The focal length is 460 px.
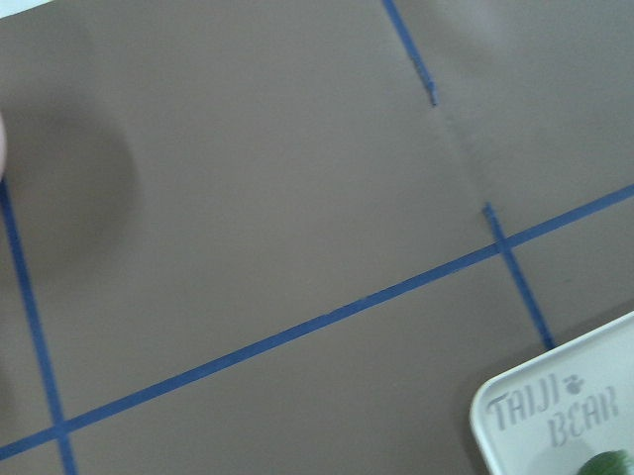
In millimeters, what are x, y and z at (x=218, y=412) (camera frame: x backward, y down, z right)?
(-342, 128, -73)

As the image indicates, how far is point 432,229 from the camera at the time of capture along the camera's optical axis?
37.6 cm

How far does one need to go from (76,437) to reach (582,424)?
37.6 cm

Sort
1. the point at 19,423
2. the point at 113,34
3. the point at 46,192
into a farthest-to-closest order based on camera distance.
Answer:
the point at 113,34 → the point at 46,192 → the point at 19,423

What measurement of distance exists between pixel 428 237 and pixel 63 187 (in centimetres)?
29.5

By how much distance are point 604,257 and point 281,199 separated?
275 millimetres

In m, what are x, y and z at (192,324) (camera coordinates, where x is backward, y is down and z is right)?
(-0.354, 0.064, -0.096)

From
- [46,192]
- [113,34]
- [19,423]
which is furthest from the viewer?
[113,34]

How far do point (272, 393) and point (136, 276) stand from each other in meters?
0.139

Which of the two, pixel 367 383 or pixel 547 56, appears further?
pixel 547 56

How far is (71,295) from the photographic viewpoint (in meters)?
0.352

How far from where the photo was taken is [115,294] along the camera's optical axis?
1.165 ft

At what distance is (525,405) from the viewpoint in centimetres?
34.5

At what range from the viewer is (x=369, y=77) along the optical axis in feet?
1.297

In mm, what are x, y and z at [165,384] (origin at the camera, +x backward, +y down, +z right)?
(-346, 108, -114)

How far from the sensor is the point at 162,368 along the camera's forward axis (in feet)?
1.140

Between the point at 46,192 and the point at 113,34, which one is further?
the point at 113,34

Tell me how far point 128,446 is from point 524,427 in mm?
291

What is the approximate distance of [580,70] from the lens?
409 mm

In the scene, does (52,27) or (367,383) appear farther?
(52,27)

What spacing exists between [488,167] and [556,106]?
86mm

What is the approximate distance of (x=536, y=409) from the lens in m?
0.345

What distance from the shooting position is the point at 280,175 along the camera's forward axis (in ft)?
1.233
